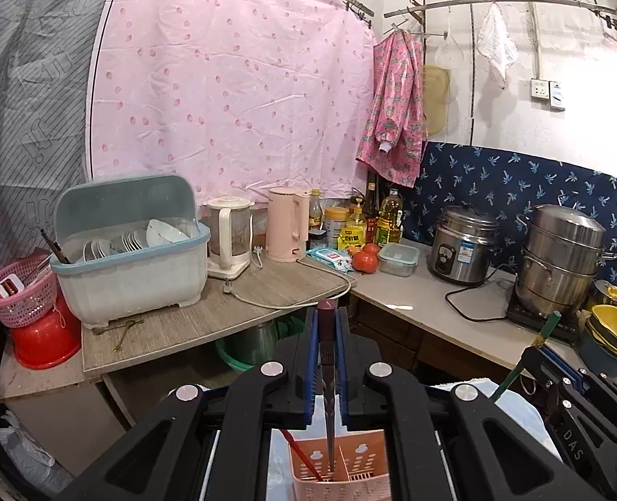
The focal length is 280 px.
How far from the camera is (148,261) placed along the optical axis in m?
0.524

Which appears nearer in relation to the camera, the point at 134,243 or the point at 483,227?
the point at 134,243

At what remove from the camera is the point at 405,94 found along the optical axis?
40.49 inches

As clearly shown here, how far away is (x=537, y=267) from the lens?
597mm

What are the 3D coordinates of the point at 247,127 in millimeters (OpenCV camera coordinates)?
(-209, -411, 853)

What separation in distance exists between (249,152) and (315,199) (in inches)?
14.93

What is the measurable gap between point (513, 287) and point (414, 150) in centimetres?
74.4

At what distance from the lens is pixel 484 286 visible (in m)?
0.899

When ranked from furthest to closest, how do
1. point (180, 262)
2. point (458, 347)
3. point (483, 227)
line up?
point (483, 227) > point (458, 347) > point (180, 262)

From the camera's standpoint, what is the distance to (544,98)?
0.717 m

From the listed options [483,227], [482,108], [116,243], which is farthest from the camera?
[482,108]

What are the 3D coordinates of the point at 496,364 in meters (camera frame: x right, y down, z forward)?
(0.496, 0.311, 0.572)

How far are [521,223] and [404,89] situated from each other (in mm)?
765

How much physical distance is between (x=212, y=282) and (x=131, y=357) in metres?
0.364

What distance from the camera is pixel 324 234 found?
3.716 feet

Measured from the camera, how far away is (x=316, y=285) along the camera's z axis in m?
0.819

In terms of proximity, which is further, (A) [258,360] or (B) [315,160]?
(B) [315,160]

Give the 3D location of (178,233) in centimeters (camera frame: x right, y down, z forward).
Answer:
(-34.7, -4.4, 68.3)

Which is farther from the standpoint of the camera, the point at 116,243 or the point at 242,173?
the point at 242,173

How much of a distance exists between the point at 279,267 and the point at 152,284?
45.4 centimetres

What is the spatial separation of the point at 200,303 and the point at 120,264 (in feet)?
0.818

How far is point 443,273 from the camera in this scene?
0.922 metres

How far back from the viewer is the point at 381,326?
95.5cm
